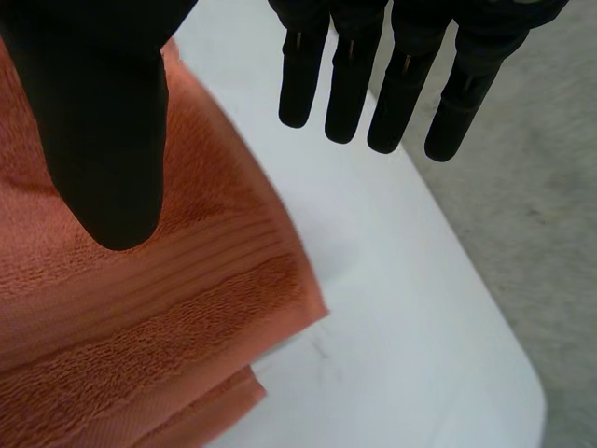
Camera distance of the spot at pixel column 116, row 53, in cm? Leave out the unit. Answer: 6.0
Pick the nearer of the spot at pixel column 466, row 331 and the spot at pixel column 231, row 359. Answer: spot at pixel column 231, row 359
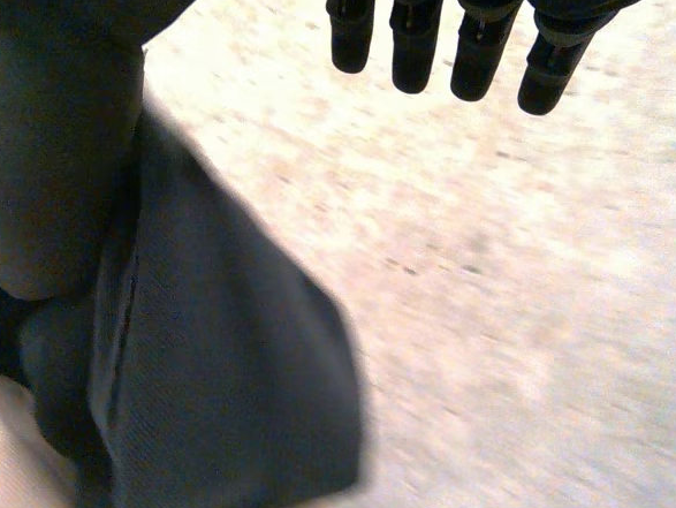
Camera distance of the spot at pixel column 647, row 453, in cm? Leave out the unit. Answer: 51.0
Pick the nearer of the spot at pixel column 600, row 505 and the spot at pixel column 159, row 93. Answer: spot at pixel column 600, row 505
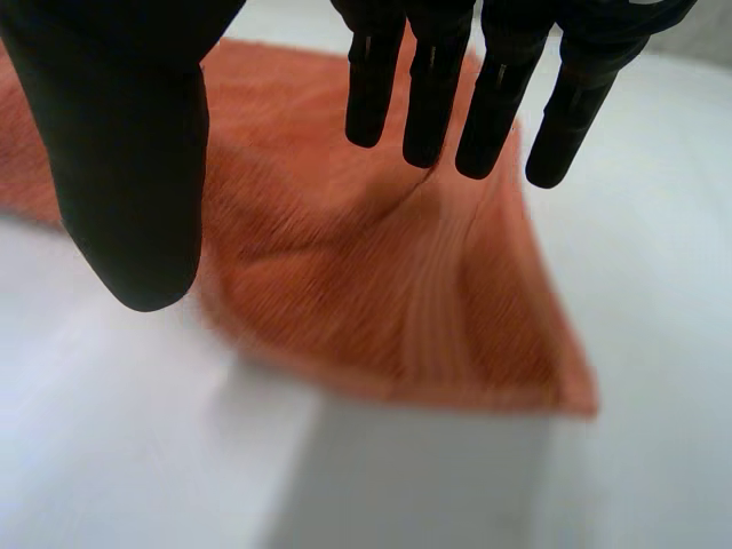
Camera distance of the spot at pixel column 722, row 222, in cm? Leave out the unit. Answer: 27.2
Pick the nearer of the spot at pixel column 660, row 69 and the spot at pixel column 291, row 508. Answer: spot at pixel column 291, row 508
